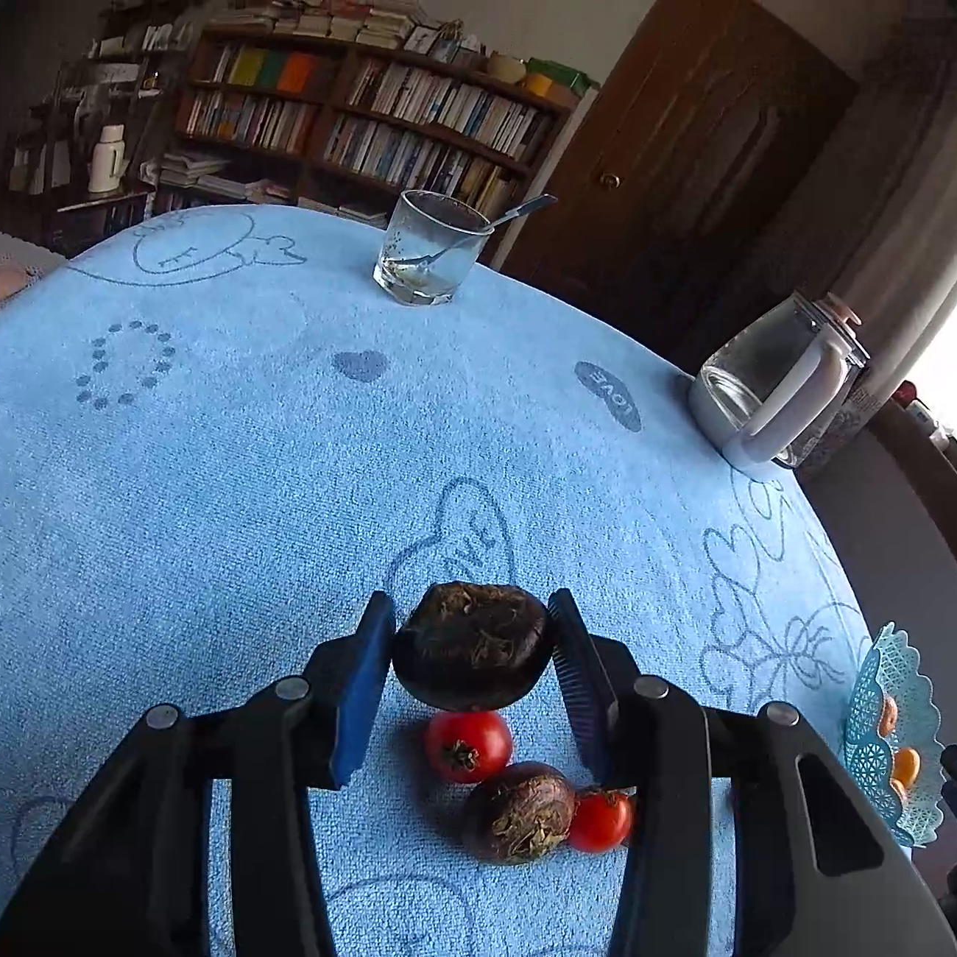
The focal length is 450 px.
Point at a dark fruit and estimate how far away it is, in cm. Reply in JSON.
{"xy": [472, 645], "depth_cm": 9.9}
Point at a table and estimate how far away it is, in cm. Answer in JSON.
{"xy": [182, 479], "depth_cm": 15.1}
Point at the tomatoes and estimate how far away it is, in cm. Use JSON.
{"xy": [467, 746], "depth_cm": 12.0}
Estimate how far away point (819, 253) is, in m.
0.941
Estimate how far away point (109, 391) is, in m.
0.152
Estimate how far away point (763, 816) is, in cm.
4.5
